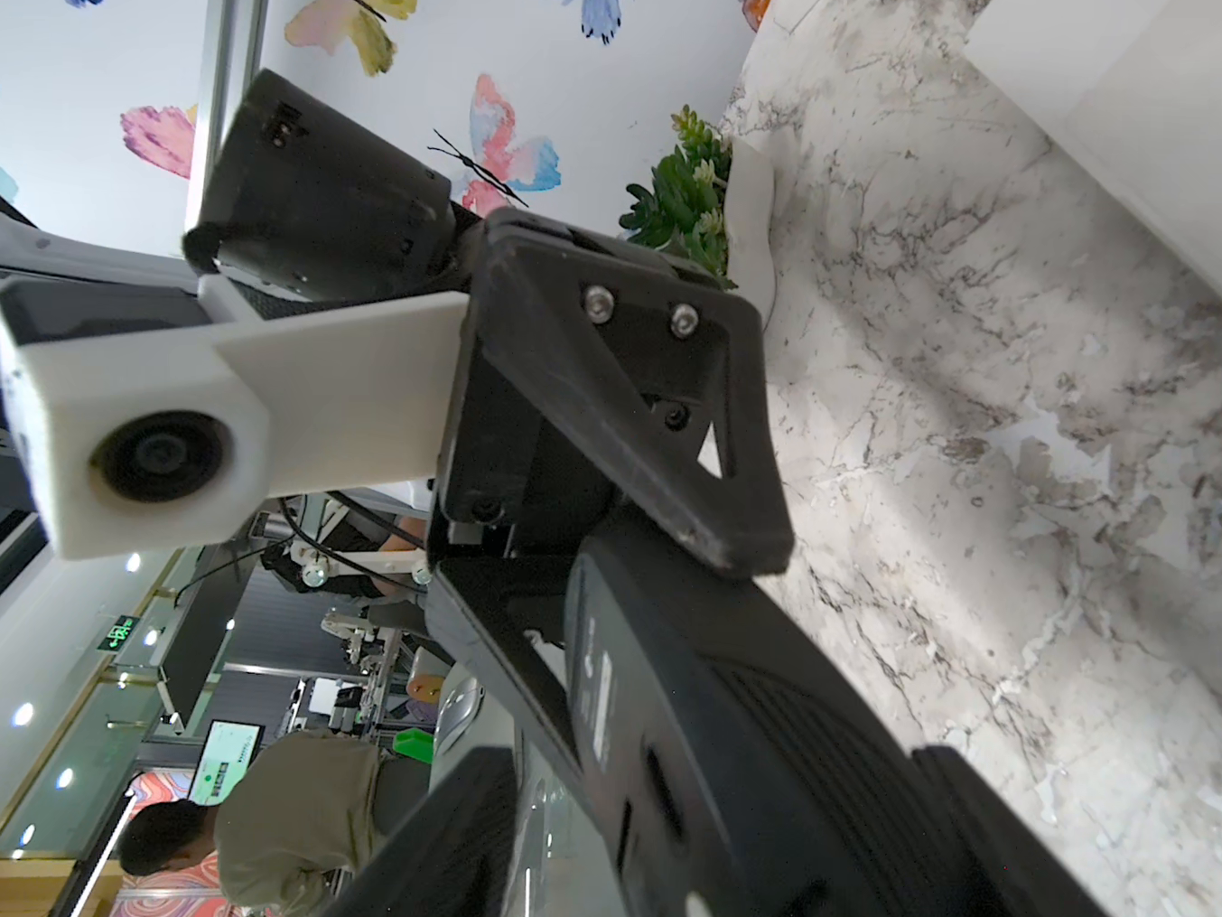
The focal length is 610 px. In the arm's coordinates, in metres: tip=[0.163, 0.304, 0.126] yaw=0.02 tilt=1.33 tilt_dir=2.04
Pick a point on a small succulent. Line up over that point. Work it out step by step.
Small succulent: at (673, 221)
Going straight down, the gripper lands at: (1143, 825)
Offset right in the image ≈ -0.125 m
Offset up in the image ≈ 0.309 m
Image right, in the arm's axes = (cos(yaw), sin(yaw)) = (cos(0.02), sin(0.02)) = (1.000, 0.020)
Image up, in the arm's axes = (-sin(yaw), cos(yaw)) = (-0.020, 1.000)
Move = offset right × image right + offset up × image up = -0.125 × (1.000, 0.020) + 0.309 × (-0.020, 1.000) = (-0.131, 0.306) m
Target = tip + move = (0.163, 0.304) + (-0.131, 0.306) = (0.032, 0.610) m
Length of the move = √((-0.131)² + 0.306²) = 0.333 m
Lined up to begin with (within 0.02 m)? 0.333 ≥ 0.02, so no
